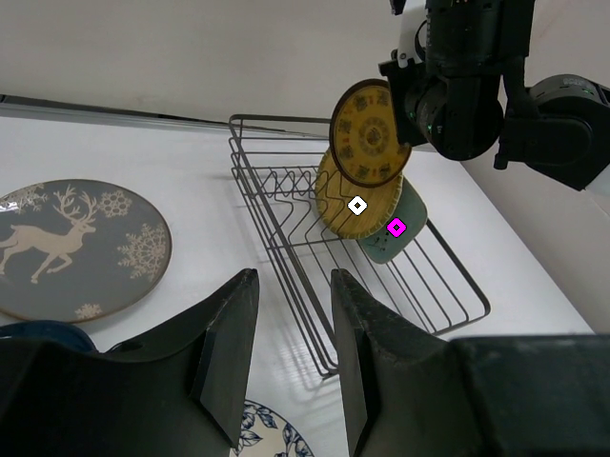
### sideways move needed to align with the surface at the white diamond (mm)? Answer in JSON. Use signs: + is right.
{"right_mm": 84}

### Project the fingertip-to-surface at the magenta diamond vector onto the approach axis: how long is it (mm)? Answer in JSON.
{"estimate_mm": 268}

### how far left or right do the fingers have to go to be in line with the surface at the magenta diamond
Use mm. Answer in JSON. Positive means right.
{"right_mm": 135}

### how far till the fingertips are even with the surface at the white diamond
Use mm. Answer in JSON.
{"estimate_mm": 312}

